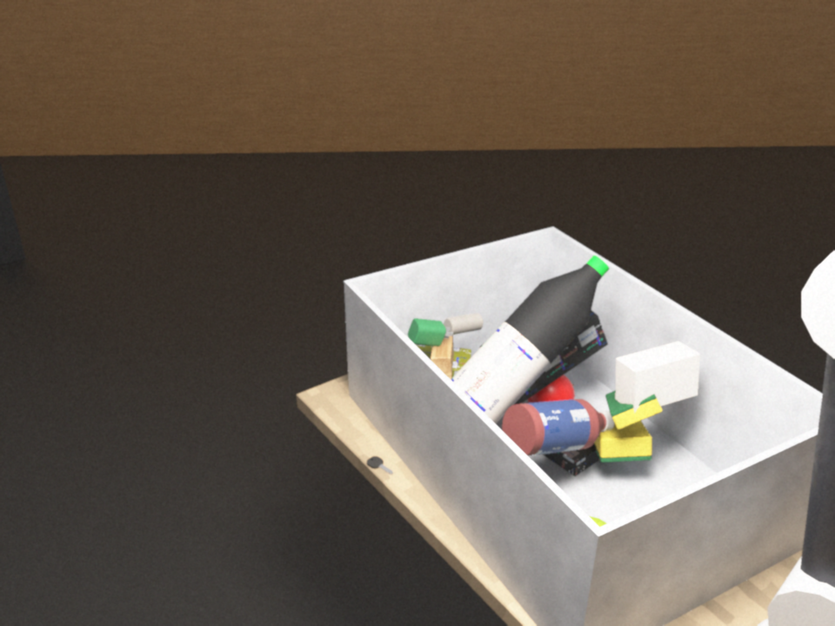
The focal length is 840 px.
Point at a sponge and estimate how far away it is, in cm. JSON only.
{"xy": [624, 443], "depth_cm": 118.1}
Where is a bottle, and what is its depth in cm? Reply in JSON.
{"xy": [555, 425], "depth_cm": 111.1}
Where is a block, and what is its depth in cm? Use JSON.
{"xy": [444, 356], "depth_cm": 124.7}
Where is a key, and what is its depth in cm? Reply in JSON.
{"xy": [378, 463], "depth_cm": 125.6}
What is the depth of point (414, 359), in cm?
113.3
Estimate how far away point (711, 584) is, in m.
1.03
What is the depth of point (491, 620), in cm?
197.8
